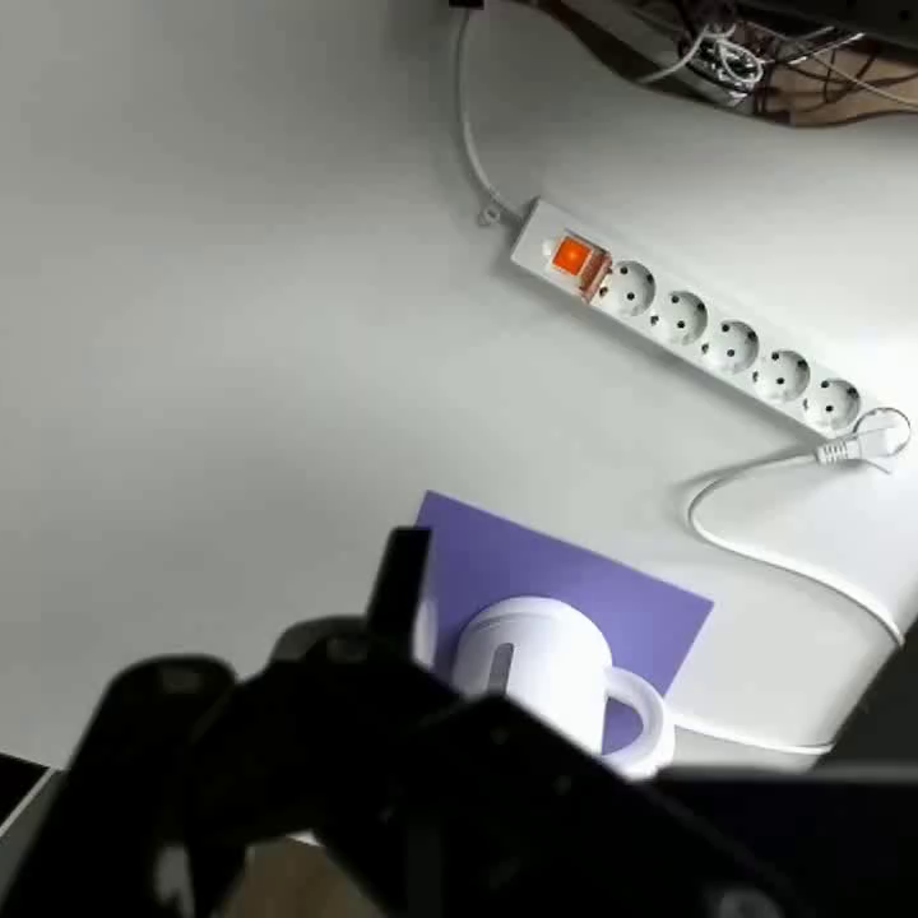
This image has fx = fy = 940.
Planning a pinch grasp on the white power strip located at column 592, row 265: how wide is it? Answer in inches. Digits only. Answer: 2.0
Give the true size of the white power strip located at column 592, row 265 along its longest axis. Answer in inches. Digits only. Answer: 11.1
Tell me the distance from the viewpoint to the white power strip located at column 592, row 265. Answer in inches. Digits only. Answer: 26.0
